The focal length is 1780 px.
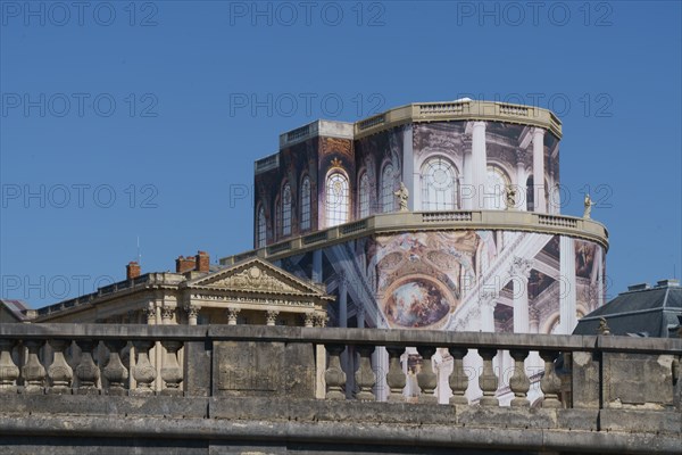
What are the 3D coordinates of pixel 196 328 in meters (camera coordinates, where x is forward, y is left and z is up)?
(13.22, 1.07, -0.75)

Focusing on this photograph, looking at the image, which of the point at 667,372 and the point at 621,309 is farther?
the point at 621,309

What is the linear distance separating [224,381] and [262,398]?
0.32m

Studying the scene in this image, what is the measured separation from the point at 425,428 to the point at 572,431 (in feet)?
3.70

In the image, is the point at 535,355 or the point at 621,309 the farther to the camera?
the point at 621,309

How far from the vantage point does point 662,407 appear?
13617 millimetres

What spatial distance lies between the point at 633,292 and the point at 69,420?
2583 inches

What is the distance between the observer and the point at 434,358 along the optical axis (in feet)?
48.2

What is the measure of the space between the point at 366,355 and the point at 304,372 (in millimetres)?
551

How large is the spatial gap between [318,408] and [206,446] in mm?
870

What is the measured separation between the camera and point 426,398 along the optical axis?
1335cm

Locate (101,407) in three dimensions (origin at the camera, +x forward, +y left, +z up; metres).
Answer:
(13.02, 1.75, -1.31)

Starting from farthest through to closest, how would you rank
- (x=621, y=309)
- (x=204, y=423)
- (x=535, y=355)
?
1. (x=621, y=309)
2. (x=535, y=355)
3. (x=204, y=423)

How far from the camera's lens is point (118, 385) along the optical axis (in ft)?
43.5

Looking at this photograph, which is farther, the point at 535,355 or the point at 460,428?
the point at 535,355

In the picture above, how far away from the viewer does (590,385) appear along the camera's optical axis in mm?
13633

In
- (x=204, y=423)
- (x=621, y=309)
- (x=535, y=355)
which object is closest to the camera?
(x=204, y=423)

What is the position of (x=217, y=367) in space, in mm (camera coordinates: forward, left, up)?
(13219, 914, -1040)

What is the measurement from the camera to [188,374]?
13219 mm

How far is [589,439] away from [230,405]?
2.67 metres

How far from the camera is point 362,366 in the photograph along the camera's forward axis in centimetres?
1355

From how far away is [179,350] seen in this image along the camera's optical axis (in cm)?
1359

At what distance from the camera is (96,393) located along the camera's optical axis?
13.1m
